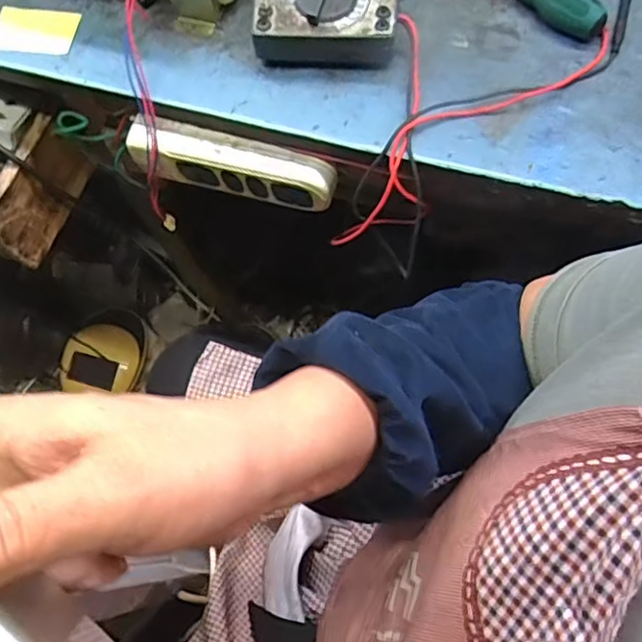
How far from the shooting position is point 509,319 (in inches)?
14.35

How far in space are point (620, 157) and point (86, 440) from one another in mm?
404

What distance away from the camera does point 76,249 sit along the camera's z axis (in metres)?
1.18

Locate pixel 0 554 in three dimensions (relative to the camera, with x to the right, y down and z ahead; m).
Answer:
(-0.090, 0.066, 0.180)

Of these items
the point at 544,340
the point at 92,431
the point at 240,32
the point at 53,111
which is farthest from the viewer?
the point at 53,111

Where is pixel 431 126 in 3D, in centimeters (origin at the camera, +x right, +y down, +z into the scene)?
(8.1, -14.3, 44.9)

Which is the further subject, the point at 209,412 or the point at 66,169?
the point at 66,169

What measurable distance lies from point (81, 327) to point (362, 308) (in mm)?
522

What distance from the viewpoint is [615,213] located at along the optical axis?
43.5 centimetres

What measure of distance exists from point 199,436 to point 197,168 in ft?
1.14

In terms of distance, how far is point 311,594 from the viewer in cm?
49.6

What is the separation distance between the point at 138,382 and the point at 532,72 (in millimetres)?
864

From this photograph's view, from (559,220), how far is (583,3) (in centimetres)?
16.3

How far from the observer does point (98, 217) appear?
1143 mm

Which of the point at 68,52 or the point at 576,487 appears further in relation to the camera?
the point at 68,52

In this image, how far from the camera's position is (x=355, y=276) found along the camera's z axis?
1.14 m

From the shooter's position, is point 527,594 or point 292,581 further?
point 292,581

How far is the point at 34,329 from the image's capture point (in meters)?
1.20

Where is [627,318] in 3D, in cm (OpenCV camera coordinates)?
(13.8, -0.1, 27.4)

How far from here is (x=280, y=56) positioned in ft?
1.55

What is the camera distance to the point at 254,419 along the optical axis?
0.813ft

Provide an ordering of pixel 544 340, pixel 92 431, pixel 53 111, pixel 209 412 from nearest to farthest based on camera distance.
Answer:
pixel 92 431
pixel 209 412
pixel 544 340
pixel 53 111

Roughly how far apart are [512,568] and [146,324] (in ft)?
3.20
